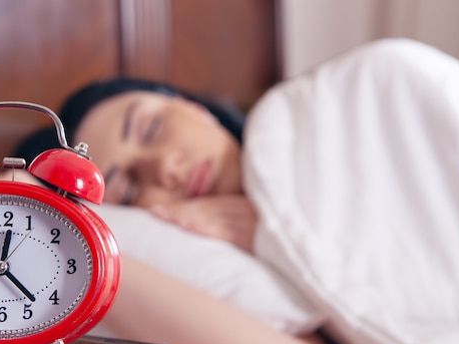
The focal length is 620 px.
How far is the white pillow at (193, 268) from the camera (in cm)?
94.5
